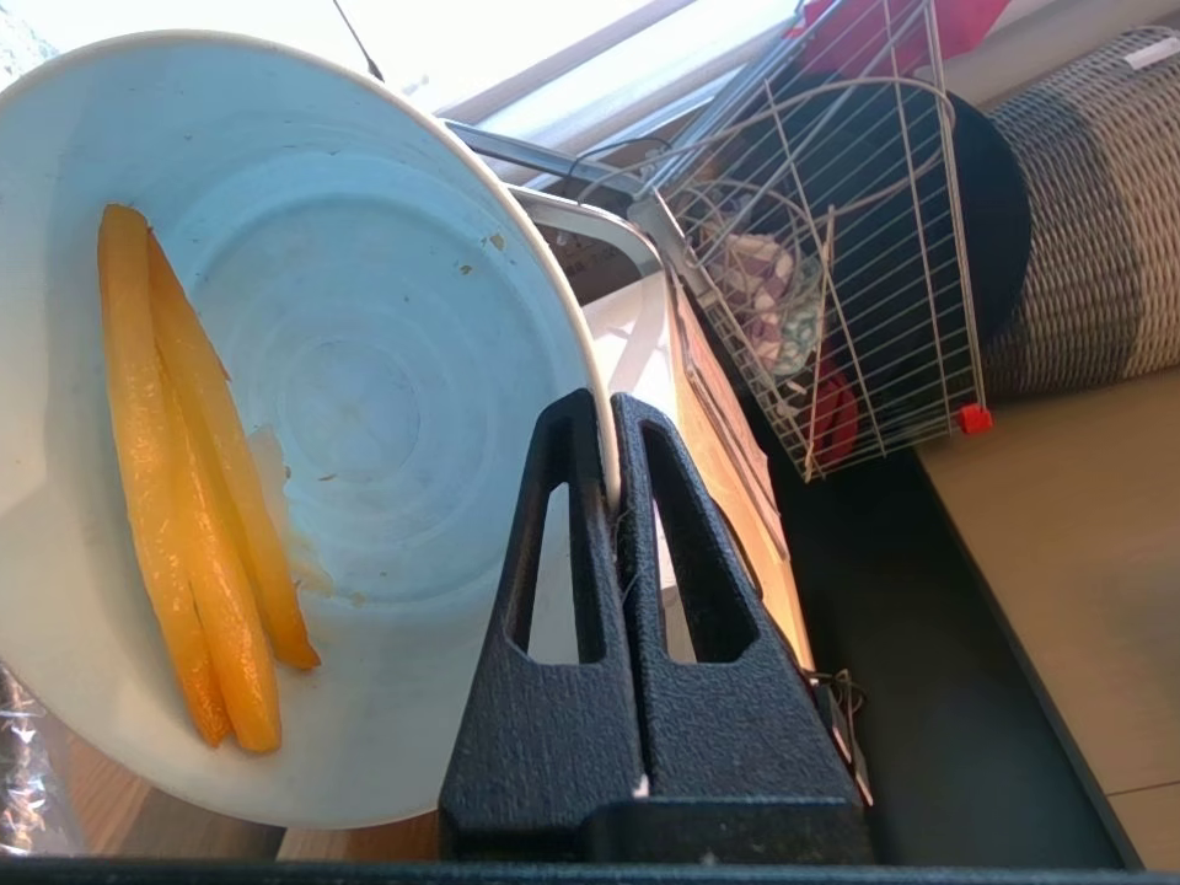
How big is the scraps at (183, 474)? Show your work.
Real size ~ 10.3 cm
Opposite edges: (100, 221), (273, 750)
Size in pixels = sqrt((273 - 100)**2 + (750 - 221)**2) = 557 px
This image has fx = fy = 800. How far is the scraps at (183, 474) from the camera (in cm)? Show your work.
Depth = focal length * real size / size in pixels = 800 * 10.3 / 557 = 14.8 cm
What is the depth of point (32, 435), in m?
0.15
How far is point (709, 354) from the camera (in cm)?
92.0
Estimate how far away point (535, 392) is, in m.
0.15
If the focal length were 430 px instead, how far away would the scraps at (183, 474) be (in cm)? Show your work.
Depth = focal length * real size / size in pixels = 430 * 10.3 / 557 = 8.0 cm
